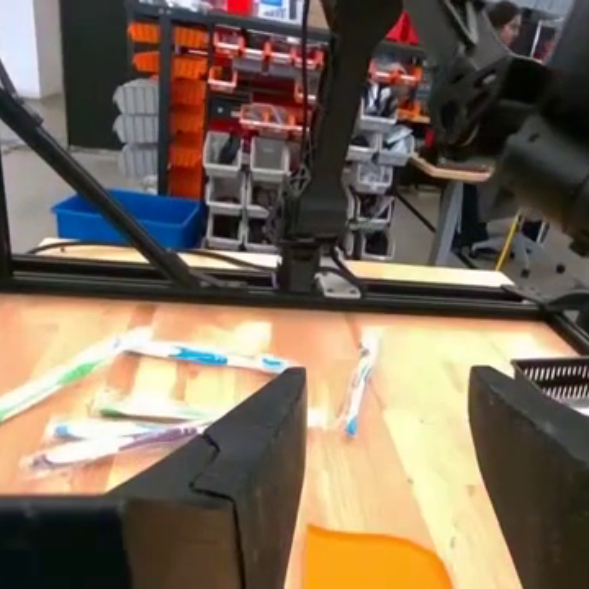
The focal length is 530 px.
> Find how much the orange accent @ (359,562) is above or below the end effector axis, per the wrist camera.
Jog 23.7cm down.
> How far ahead of the fingertips, in the direction they point, is the orange accent @ (359,562)?
17.4cm along the approach axis.
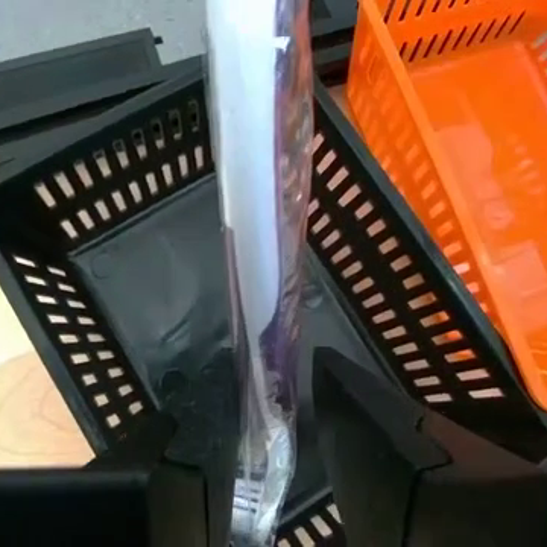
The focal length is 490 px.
> Find how much the orange bin @ (529,101) is above or below the end effector axis, per the wrist camera.
Jog 5.6cm up.
> How far ahead of the fingertips, in the direction they point, is the slotted black bin @ (93,219)?
7.7cm along the approach axis.
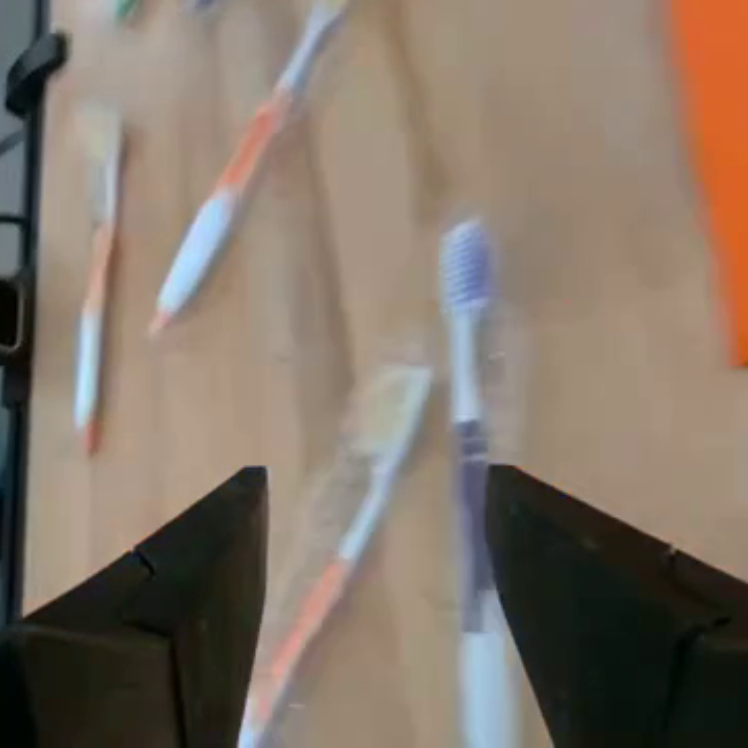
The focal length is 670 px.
> Find how much the toothbrush @ (206,237) is above or below the end effector axis, per the wrist camera.
Jog 1.0cm up.
> How far ahead of the fingertips, in the direction they point, is the orange accent @ (271,115)?
21.9cm along the approach axis.
